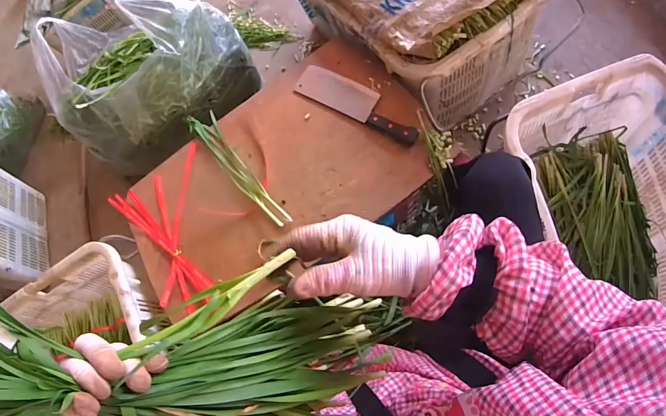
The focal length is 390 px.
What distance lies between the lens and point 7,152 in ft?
3.533

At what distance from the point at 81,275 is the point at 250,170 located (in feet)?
1.490

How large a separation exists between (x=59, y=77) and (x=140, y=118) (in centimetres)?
28.7

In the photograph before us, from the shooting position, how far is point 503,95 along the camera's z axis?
983mm

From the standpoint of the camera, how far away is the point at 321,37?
118.8cm

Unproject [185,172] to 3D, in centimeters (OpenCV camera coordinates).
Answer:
(-29.9, -7.1, 74.7)

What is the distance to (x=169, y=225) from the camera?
717 millimetres

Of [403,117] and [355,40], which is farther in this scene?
[355,40]

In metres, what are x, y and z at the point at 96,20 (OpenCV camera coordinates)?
(-0.855, -0.704, 1.121)

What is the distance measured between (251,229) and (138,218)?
0.259m

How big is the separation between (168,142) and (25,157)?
93.0 centimetres

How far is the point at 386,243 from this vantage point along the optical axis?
0.317 m

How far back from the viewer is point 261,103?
762 mm

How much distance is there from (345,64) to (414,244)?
53.5 centimetres

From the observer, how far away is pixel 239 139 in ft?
2.433

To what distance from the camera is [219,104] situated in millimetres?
945

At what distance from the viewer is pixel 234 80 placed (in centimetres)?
93.6

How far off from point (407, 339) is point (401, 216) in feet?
3.886

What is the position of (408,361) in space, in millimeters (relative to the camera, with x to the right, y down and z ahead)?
(118, 218, 522)
